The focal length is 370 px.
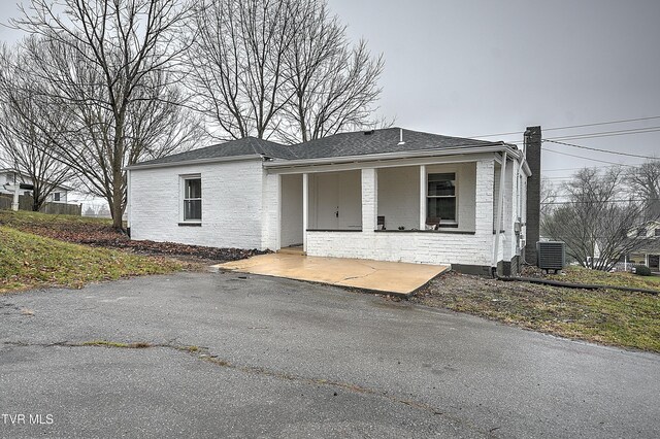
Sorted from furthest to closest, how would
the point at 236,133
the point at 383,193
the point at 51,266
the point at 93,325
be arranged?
the point at 236,133, the point at 383,193, the point at 51,266, the point at 93,325

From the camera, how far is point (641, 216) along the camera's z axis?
24.9 m

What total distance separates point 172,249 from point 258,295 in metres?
6.96

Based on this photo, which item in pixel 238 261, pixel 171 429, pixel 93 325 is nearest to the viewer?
pixel 171 429

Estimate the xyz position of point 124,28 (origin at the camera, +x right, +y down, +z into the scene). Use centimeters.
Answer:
(-879, -818, 1570)

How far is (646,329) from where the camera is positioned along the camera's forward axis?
521 cm

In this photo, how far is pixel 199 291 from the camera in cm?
643

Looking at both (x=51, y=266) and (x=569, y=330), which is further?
(x=51, y=266)

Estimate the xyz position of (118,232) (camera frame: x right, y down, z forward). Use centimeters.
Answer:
(-949, 58, 1644)

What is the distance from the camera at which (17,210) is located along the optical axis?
19656 mm

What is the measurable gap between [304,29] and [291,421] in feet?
75.3

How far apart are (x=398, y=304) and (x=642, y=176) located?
1343 inches

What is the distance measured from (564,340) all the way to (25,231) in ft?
50.7

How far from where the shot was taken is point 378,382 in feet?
10.0

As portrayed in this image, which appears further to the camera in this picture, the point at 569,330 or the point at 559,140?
the point at 559,140

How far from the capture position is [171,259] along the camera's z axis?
10203mm

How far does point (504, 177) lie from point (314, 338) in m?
7.70

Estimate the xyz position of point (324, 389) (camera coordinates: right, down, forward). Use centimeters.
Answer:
(-4, 134, 291)

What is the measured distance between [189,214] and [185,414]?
467 inches

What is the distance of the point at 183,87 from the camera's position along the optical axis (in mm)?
22641

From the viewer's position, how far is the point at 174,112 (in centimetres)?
2236

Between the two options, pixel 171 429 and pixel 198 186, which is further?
pixel 198 186

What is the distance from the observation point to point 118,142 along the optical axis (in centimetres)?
1591
